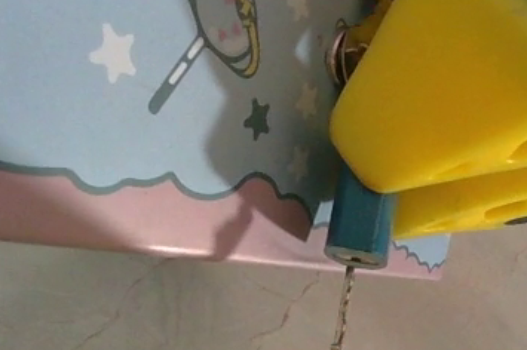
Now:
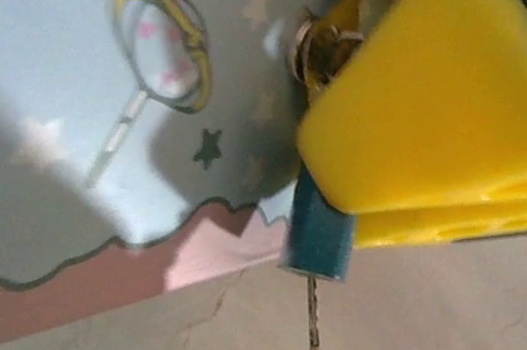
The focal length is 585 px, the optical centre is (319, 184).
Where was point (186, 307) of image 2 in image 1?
[258, 317]
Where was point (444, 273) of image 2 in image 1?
[498, 293]
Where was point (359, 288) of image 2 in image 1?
[415, 305]
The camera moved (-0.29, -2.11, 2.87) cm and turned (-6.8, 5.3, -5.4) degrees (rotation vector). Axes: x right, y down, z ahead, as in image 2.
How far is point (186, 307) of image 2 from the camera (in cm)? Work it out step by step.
Match in image 1: (258, 317)
Lens distortion: small
Without the rotation = (258, 317) rotated by (6.8, -5.3, 5.4) degrees = (195, 238)
Shift in y = 238 − 307 = -69 px
Pixels from centre = 238 − 184 = 54 px
Depth = (focal length × move down − pixels from centre × move ahead) / shift = (585 × (-2.11) − 54 × 2.87) / (-69) = (-1234.35 − 154.98) / (-69) = -1389.33 / (-69) = 20.1 cm
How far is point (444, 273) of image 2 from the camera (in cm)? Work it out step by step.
Match in image 1: (498, 293)
Lens distortion: small
Without the rotation = (498, 293) rotated by (6.8, -5.3, 5.4) degrees = (431, 234)
Shift in y = 234 − 273 = -39 px
Pixels from centre = 234 − 184 = 50 px
Depth = (focal length × move down − pixels from centre × move ahead) / shift = (585 × (-2.11) − 50 × 2.87) / (-39) = (-1234.35 − 143.5) / (-39) = -1377.85 / (-39) = 35.3 cm
